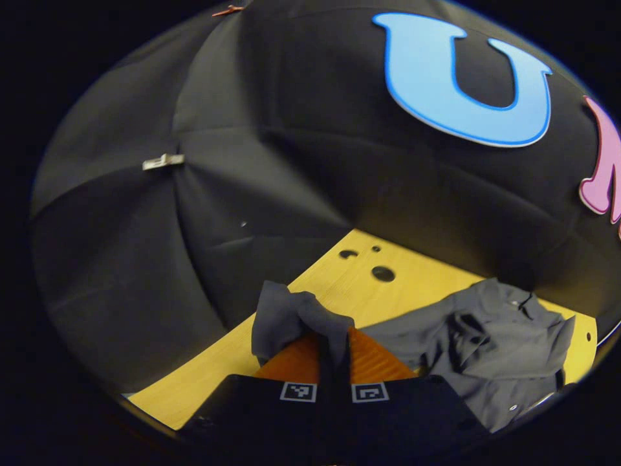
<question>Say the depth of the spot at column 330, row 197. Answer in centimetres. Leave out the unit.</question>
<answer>53.4</answer>
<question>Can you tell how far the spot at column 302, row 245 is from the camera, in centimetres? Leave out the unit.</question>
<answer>62.3</answer>
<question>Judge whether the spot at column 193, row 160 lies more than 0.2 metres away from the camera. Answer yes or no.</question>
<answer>yes</answer>
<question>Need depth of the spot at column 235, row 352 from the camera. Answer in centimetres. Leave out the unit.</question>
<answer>26.9</answer>
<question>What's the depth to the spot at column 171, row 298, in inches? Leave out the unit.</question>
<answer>19.1</answer>
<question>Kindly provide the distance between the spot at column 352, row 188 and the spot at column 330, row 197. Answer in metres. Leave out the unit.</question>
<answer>0.076</answer>
